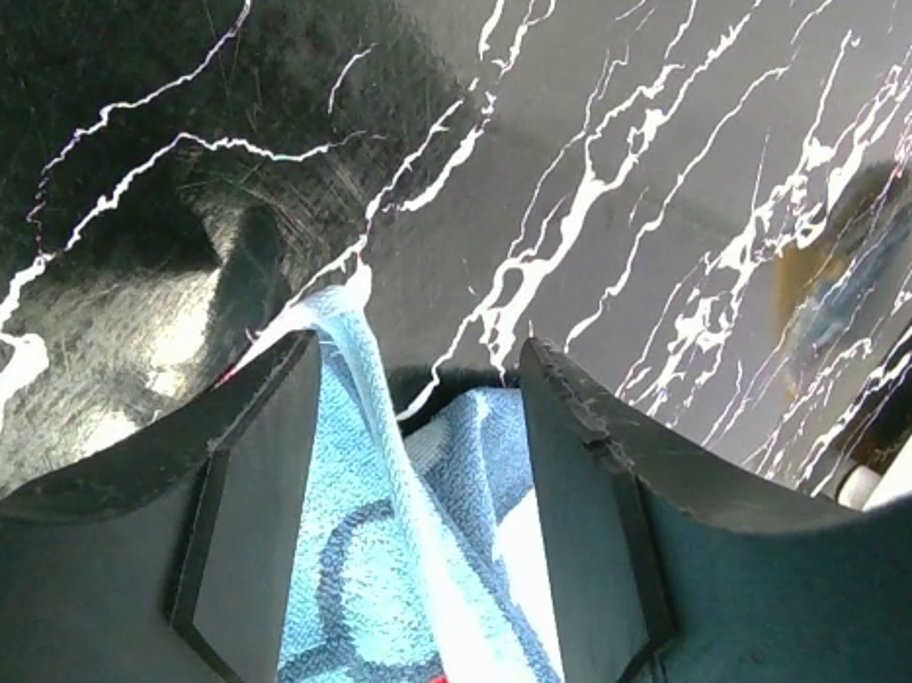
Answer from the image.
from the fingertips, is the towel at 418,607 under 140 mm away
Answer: Yep.
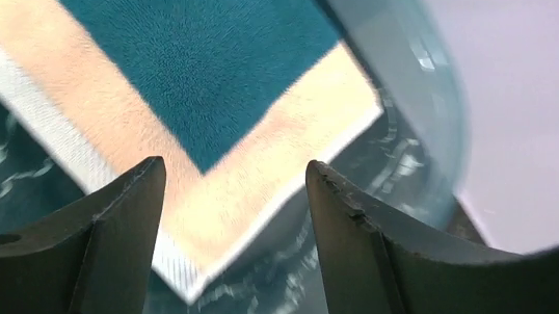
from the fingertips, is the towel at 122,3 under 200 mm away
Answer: Yep.
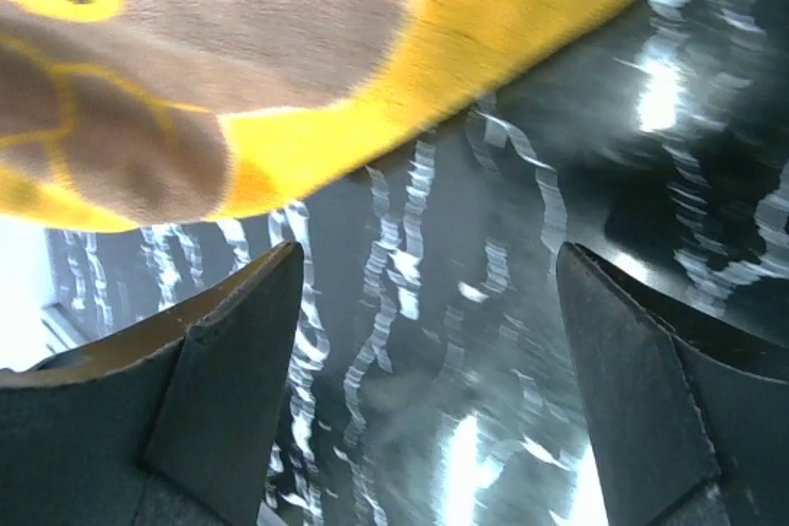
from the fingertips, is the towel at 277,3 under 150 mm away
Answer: Yep.
